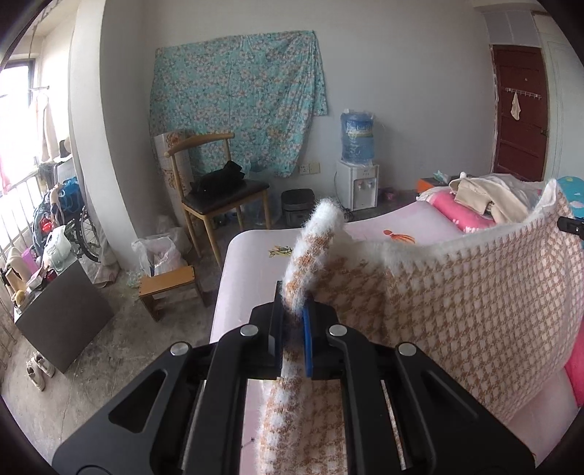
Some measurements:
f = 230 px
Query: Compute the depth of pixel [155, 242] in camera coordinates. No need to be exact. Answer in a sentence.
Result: The depth of pixel [155, 242] is 114 centimetres.
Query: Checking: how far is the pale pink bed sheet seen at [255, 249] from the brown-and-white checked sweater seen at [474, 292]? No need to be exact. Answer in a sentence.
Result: Between the pale pink bed sheet seen at [255, 249] and the brown-and-white checked sweater seen at [474, 292], the distance is 46 centimetres.
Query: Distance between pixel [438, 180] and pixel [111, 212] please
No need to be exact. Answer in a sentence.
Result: Taking depth into account, pixel [438, 180] and pixel [111, 212] are 190 centimetres apart.
